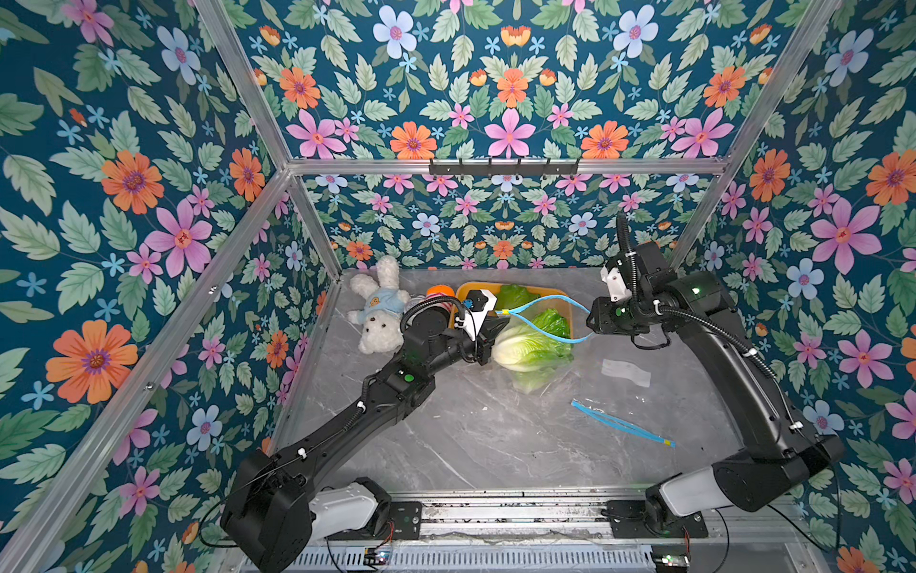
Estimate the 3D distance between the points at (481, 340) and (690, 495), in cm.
43.5
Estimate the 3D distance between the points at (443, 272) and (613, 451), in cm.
76.1
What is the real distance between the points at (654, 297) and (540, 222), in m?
0.675
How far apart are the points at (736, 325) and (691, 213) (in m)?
0.765
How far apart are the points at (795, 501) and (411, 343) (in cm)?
92.0
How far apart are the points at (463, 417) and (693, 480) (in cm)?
51.9
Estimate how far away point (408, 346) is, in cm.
56.9
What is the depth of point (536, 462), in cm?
83.5
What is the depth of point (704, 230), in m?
1.078
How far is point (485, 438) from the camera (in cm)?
87.2
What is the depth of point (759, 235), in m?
0.869
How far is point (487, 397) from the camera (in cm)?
93.8
